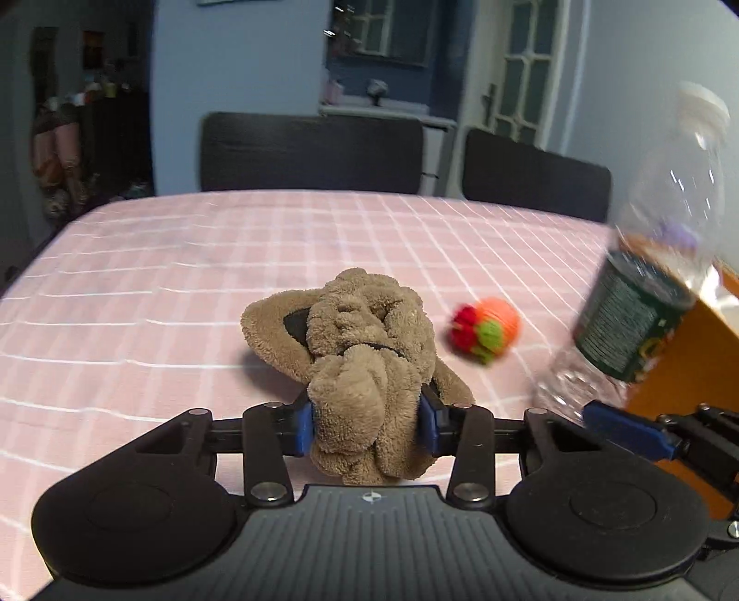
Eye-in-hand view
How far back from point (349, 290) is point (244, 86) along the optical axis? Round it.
Point (244, 86) sits 1.2 m further back.
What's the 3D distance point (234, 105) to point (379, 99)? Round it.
About 1.0 m, straight-line.
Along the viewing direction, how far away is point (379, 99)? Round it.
Somewhere near 2.0 m.
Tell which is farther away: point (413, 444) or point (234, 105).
Point (234, 105) lies farther out.
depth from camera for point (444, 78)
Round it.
I'd say 1.8 m.
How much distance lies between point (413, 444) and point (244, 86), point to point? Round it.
It's about 1.8 m.
